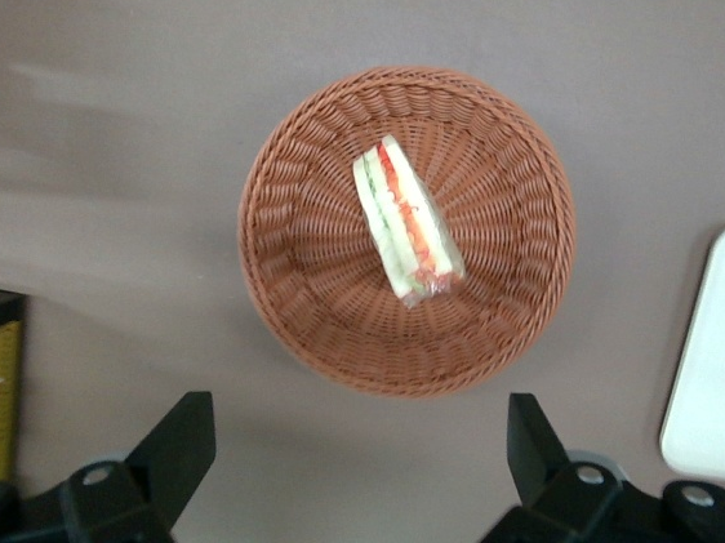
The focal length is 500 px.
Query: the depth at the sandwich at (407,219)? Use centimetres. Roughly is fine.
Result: 38 centimetres
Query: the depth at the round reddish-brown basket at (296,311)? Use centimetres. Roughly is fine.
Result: 47 centimetres
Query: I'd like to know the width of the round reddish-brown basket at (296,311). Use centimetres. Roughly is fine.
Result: 29 centimetres
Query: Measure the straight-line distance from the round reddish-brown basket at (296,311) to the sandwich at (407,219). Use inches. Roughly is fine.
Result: 6 inches
